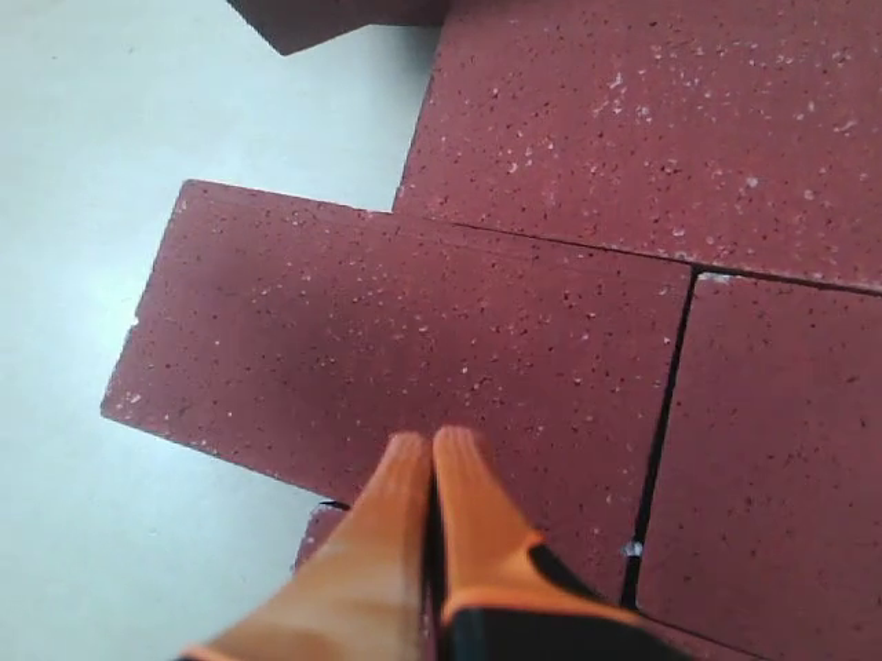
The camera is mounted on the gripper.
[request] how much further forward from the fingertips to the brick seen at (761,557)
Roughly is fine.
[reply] 0.07 meters forward.
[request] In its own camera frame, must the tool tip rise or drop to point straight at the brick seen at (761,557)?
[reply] Should be down.
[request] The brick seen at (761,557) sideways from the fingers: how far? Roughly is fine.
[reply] About 0.10 meters to the right, I think.
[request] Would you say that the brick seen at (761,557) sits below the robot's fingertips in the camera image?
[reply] Yes.
